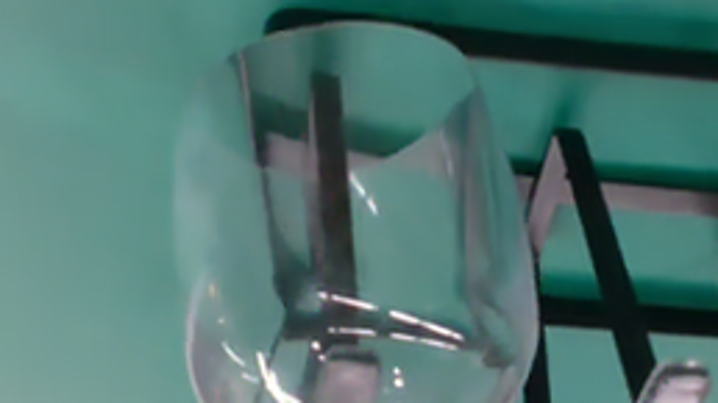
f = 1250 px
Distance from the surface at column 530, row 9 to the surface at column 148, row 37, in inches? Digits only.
4.5
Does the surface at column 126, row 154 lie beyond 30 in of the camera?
nope
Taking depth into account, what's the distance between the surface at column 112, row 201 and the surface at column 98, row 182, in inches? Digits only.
0.4
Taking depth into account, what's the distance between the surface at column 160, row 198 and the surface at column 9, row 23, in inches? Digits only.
3.3
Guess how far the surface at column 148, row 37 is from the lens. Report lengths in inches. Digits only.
15.0
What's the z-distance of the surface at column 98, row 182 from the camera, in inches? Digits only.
16.8
